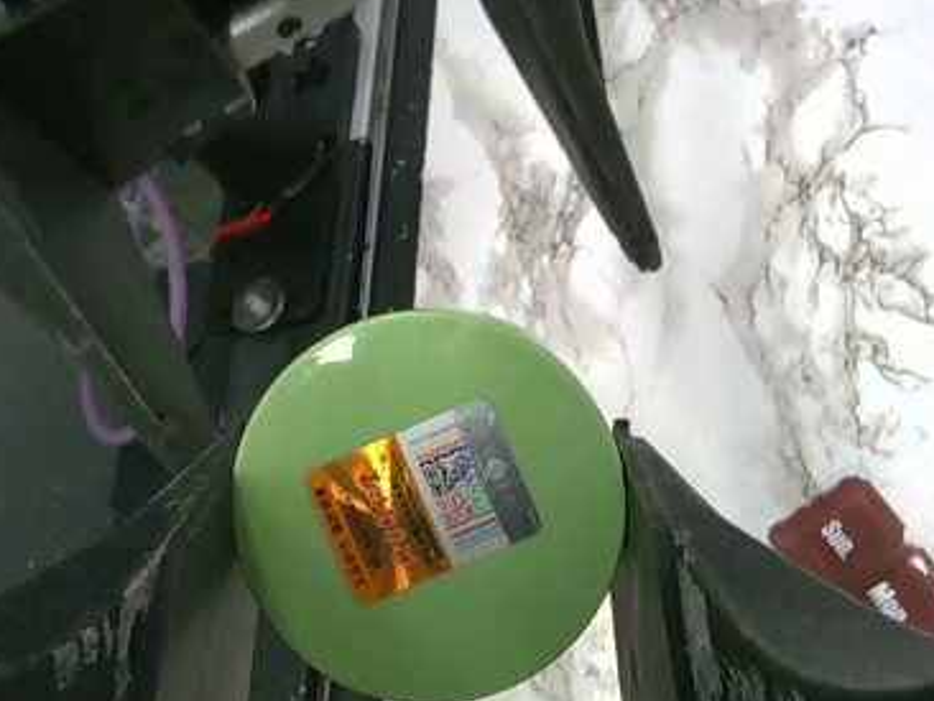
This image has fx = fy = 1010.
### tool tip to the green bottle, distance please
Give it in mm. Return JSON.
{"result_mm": 27}

